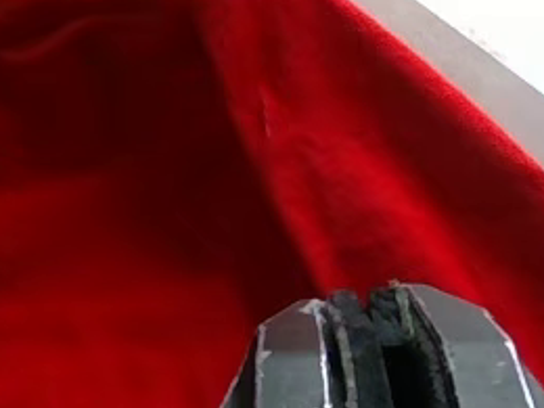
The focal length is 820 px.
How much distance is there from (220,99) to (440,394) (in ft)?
0.540

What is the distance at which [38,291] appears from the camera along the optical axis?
0.207 metres

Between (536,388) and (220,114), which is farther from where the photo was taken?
(220,114)

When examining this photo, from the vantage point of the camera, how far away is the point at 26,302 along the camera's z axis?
0.673 ft

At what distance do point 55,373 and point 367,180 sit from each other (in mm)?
90

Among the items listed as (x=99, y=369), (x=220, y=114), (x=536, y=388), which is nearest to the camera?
(x=536, y=388)

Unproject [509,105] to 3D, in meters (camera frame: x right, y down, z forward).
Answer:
(0.076, -0.031, 0.260)

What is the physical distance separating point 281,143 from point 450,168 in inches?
1.76

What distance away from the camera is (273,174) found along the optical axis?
8.21 inches

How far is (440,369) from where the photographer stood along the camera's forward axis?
7.3 centimetres

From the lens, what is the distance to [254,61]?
22.7cm

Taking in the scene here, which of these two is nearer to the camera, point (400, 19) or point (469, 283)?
point (469, 283)

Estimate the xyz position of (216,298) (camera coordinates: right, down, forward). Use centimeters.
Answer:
(-1.3, 2.3, 19.8)

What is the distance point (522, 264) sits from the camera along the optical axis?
19.4cm

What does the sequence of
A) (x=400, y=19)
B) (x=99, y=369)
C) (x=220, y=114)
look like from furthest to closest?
(x=400, y=19) → (x=220, y=114) → (x=99, y=369)

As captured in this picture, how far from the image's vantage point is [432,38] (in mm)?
281

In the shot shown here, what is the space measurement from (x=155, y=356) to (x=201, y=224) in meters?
0.036

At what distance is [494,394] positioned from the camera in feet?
0.227

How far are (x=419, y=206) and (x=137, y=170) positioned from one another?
0.250ft

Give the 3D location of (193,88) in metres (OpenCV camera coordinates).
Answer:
(-0.022, -0.032, 0.235)

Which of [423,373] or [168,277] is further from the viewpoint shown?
[168,277]

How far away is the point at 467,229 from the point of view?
0.657 ft

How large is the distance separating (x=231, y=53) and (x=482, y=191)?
0.076m
